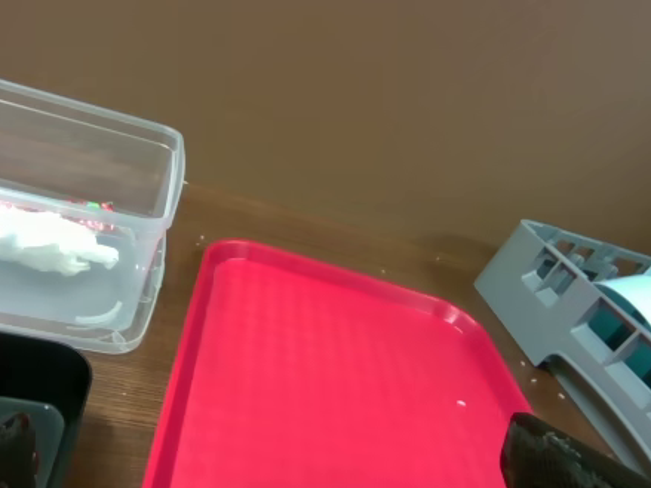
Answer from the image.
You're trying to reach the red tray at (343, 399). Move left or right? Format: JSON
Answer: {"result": "right"}
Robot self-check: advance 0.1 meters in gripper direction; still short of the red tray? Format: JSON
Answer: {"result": true}
